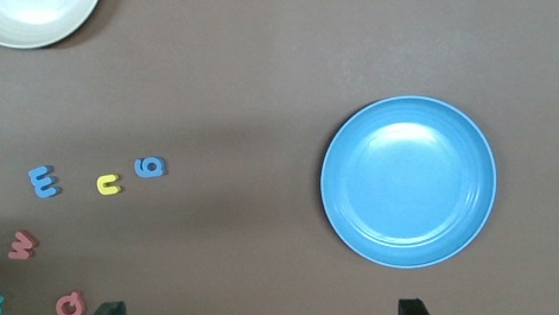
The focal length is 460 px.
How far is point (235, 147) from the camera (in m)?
0.544
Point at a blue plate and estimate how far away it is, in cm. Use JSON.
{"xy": [408, 178], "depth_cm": 53.5}
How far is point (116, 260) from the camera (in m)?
0.562
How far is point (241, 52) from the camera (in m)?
0.533
